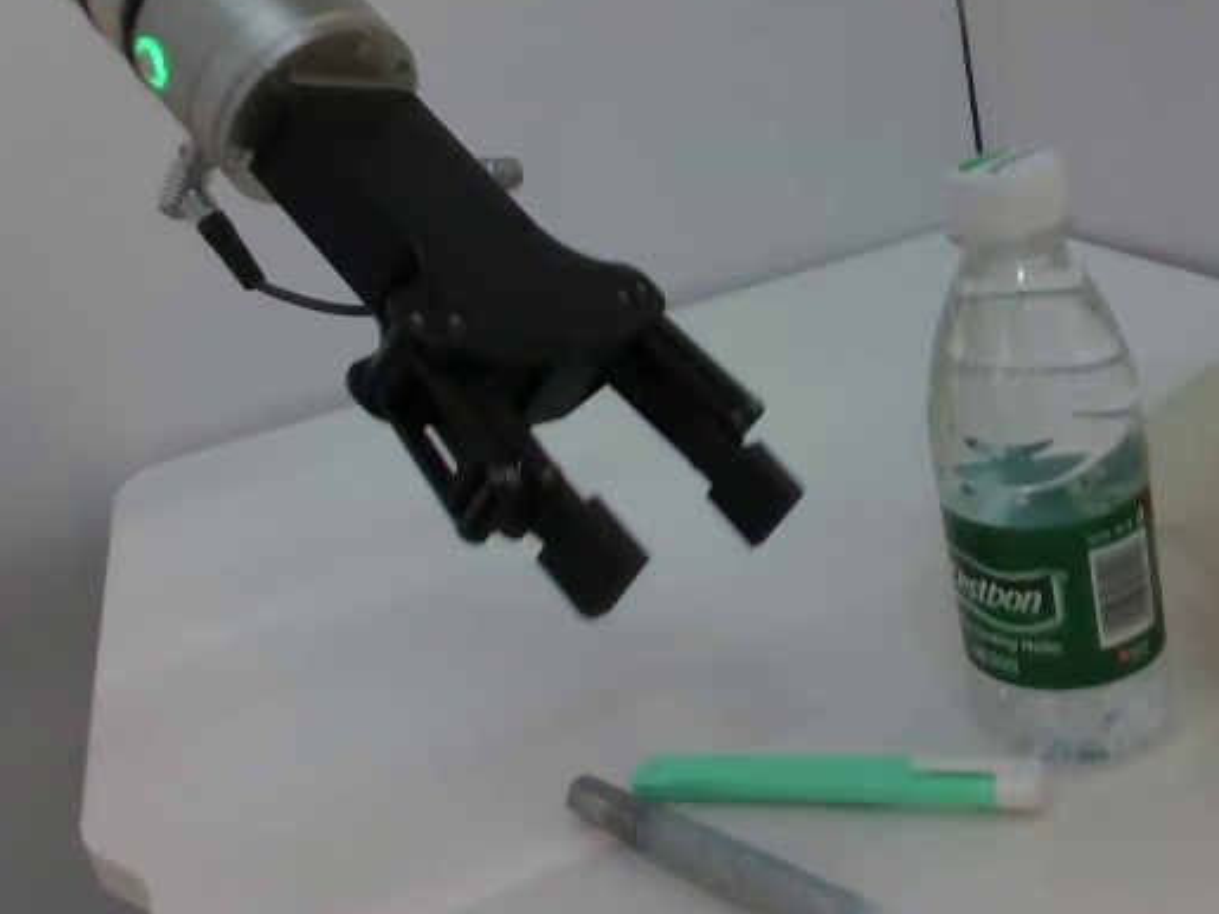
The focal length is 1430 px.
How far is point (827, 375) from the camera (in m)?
0.78
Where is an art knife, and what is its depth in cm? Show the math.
Position in the image: (836, 780)
Opposite edges: (633, 777), (1040, 786)
Size in the image = sqrt((1040 - 633)^2 + (786 - 777)^2) = 407 px
Physical size ≈ 12.3 cm
Distance from the camera = focal length * physical size / size in the image = 1430 * 12.3 / 407 = 43.2 cm
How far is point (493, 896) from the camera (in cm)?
41.8
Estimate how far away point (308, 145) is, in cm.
38.1
